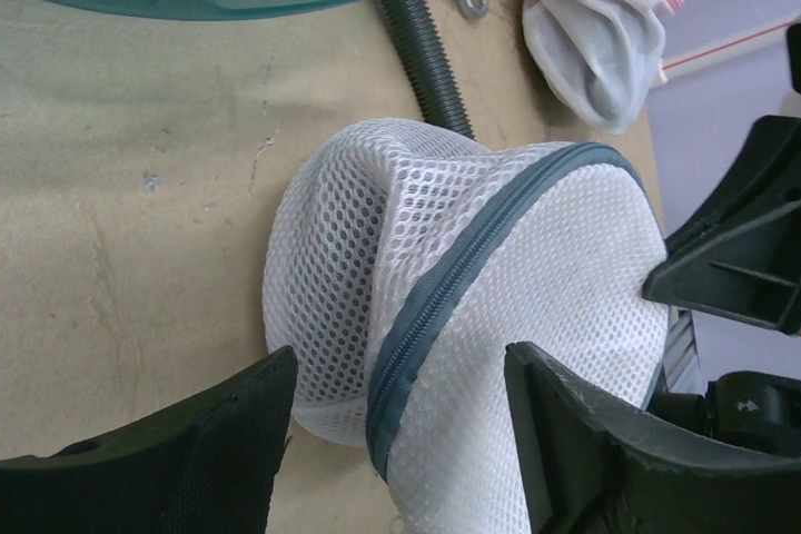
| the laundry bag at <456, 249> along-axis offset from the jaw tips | 0.4 in |
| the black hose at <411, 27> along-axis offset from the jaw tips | 8.2 in |
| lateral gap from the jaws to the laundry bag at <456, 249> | 0.6 in to the right |
